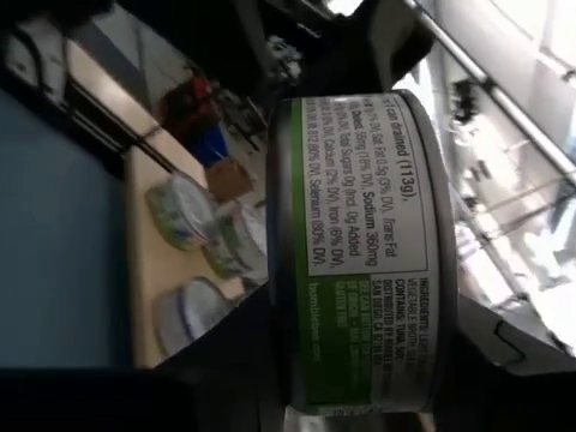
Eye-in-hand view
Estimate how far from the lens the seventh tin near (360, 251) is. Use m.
About 0.070 m
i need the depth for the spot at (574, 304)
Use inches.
About 128.6 in
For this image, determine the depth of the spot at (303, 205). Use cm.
About 7.2 cm
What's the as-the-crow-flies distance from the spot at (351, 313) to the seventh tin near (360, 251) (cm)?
About 1.2 cm
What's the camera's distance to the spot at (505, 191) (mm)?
About 3762 mm
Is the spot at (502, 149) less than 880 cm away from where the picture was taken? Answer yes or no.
Yes
